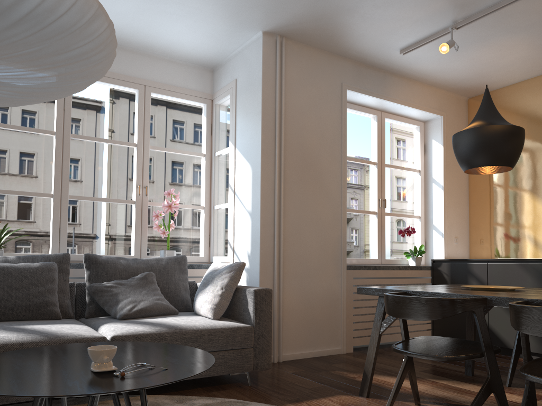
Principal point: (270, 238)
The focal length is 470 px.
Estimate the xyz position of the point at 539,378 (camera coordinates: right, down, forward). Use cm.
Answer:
(104, 55, 181)

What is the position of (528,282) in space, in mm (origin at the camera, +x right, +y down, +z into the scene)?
(2276, 388, 4137)

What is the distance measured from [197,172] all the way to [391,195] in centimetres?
2192

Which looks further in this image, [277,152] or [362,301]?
[362,301]

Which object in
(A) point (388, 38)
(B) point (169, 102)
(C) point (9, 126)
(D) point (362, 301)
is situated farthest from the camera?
(B) point (169, 102)

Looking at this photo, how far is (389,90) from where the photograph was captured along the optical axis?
189 inches

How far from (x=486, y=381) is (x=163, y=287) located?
2.35 m

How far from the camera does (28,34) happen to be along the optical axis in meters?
1.38

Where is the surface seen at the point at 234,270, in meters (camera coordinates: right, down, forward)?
(-0.26, 0.23, 3.32)

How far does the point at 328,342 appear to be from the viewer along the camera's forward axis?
4.23 metres

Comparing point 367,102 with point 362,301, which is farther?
point 367,102

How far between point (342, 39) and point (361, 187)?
56685 mm

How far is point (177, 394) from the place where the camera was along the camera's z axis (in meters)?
2.92

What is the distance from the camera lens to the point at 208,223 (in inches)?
184

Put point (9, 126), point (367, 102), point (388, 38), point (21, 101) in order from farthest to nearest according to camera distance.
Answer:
1. point (367, 102)
2. point (388, 38)
3. point (9, 126)
4. point (21, 101)

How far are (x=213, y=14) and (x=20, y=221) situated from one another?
55.4m

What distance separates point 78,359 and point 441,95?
4873mm

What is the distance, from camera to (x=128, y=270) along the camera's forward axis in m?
3.55

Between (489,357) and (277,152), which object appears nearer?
(489,357)

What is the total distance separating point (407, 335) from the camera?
8.74ft

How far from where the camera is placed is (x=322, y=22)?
12.5ft

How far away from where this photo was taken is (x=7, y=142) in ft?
170

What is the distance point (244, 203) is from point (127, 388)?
9.62ft
